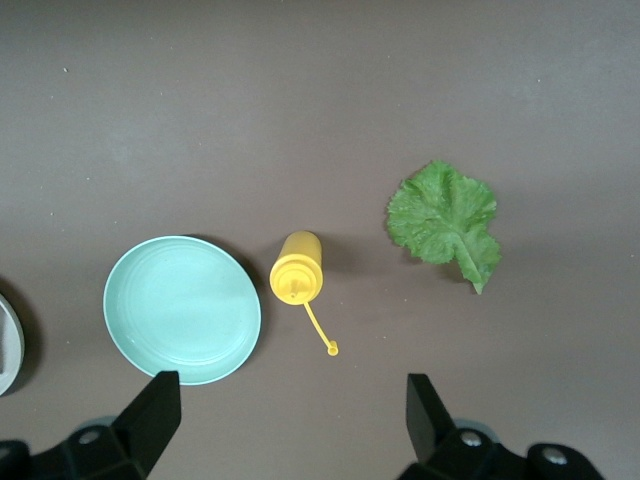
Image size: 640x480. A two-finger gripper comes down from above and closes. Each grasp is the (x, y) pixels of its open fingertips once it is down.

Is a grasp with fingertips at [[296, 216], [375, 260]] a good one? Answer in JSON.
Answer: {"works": false, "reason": "misses"}

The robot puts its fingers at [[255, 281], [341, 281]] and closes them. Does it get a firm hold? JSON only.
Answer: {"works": true}

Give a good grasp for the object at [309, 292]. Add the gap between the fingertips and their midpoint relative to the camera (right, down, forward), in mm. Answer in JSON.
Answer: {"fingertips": [[264, 261], [333, 283]], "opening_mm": 68, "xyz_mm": [-22, 29, 363]}

